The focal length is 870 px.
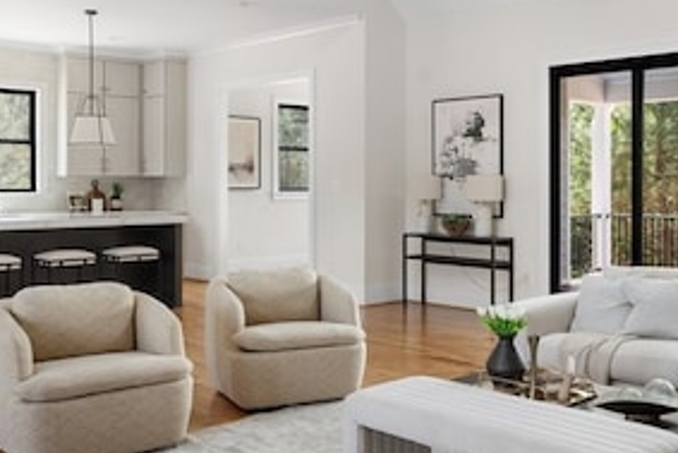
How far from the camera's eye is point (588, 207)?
732 cm

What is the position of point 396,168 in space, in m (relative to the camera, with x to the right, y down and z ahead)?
(0.59, -0.58, 8.68)

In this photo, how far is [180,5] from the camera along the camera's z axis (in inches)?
309

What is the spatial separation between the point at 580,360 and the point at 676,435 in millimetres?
1535

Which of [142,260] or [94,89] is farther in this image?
[94,89]

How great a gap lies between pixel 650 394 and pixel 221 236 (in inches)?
287

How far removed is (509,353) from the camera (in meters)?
3.66

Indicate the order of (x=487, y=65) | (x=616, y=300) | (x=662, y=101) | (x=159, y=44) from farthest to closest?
(x=159, y=44) → (x=487, y=65) → (x=662, y=101) → (x=616, y=300)

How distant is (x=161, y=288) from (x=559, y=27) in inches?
171

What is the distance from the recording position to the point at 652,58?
666cm

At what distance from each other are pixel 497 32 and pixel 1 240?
185 inches

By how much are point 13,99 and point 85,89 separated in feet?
2.52

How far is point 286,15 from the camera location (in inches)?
328

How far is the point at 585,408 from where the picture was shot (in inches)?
131

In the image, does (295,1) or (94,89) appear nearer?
(295,1)

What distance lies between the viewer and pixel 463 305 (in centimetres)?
817

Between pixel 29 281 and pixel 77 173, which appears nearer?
pixel 29 281

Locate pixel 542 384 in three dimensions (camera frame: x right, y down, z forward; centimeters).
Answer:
(84, 64, 354)

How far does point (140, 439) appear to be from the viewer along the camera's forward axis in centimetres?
406

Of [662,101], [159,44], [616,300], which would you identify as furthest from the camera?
[159,44]

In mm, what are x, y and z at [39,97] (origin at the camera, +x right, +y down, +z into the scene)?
(-3411, -1509, 10376)

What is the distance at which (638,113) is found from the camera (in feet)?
22.4

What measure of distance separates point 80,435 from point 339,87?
5.42 metres
